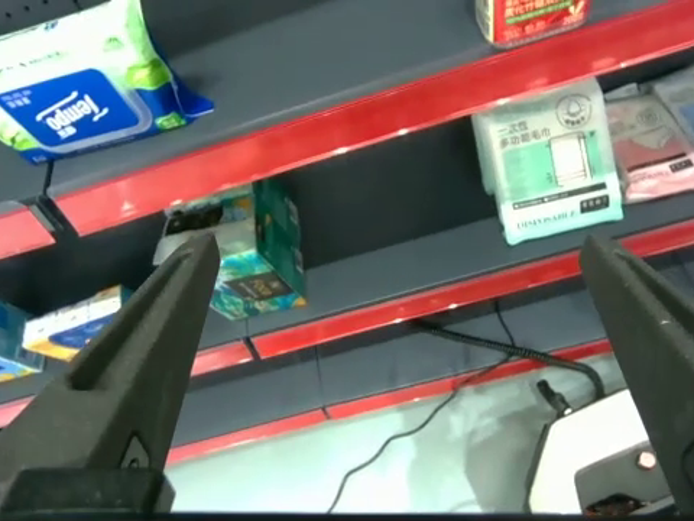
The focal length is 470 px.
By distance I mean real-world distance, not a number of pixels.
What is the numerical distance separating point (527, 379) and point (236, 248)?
0.789m

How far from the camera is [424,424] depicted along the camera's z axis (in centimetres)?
110.8

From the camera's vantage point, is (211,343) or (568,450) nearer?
(211,343)

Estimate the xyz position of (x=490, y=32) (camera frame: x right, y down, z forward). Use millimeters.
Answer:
(113, -176, 370)

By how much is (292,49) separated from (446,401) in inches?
35.42

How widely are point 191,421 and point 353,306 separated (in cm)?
60.1

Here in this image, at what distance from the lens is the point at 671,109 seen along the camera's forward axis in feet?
2.390

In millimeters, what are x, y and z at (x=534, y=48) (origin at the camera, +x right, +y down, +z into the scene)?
(146, -164, 367)

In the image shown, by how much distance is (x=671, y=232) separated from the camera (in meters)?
0.697

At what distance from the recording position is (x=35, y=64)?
1.215ft

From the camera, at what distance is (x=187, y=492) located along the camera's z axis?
118.2 cm

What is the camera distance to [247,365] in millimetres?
1142

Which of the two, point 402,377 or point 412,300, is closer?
point 412,300

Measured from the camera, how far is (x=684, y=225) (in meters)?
0.692

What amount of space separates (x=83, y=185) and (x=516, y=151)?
1.832 ft

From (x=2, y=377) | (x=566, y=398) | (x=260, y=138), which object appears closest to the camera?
(x=260, y=138)

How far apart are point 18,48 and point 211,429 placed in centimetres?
90.6

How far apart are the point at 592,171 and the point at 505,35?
406 millimetres

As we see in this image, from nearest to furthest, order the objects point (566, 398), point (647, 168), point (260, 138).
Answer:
1. point (260, 138)
2. point (647, 168)
3. point (566, 398)

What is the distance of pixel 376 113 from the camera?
394 mm

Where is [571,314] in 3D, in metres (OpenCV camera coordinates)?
(0.507, 0.122, 1.048)

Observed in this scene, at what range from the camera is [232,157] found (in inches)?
16.17

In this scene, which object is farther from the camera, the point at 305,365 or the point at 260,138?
the point at 305,365
